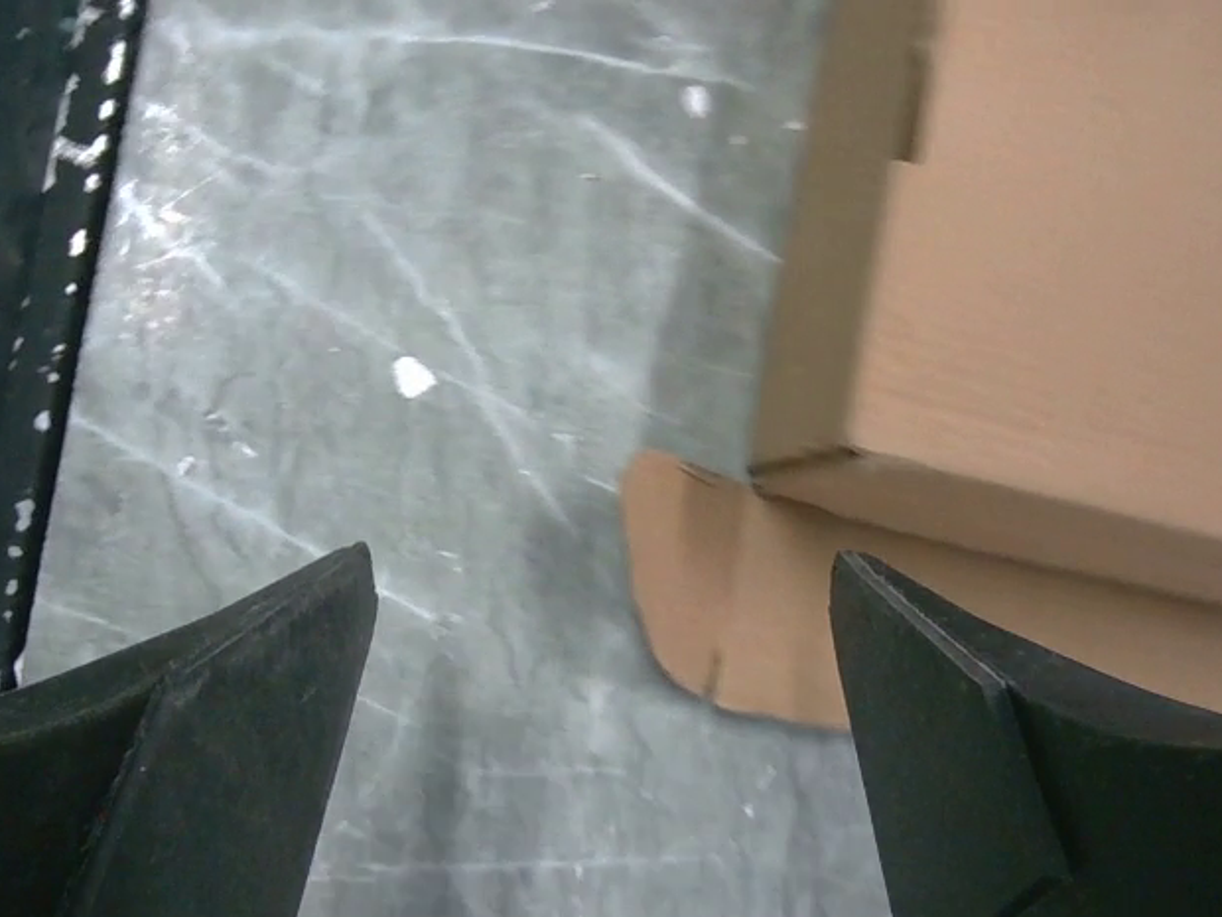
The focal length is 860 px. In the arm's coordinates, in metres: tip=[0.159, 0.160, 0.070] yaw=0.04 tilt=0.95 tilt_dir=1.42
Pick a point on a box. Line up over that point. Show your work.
Box: at (1108, 385)
Where the gripper would land: (545, 558)
Offset right in the image ~ 0.113 m
Offset up in the image ~ 0.039 m
Image right, in the arm's axes = (cos(yaw), sin(yaw)) = (cos(0.04), sin(0.04)) = (0.999, 0.040)
Image up, in the arm's axes = (-sin(yaw), cos(yaw)) = (-0.040, 0.999)
Move = offset right * image right + offset up * image up = 0.113 * (0.999, 0.040) + 0.039 * (-0.040, 0.999) = (0.111, 0.043) m
Goal = tip + move = (0.159, 0.160) + (0.111, 0.043) = (0.270, 0.203) m
Distance to move = sqrt(0.111**2 + 0.043**2) = 0.119 m
Lined up before moving (within 0.02 m)? 0.119 >= 0.02, so no
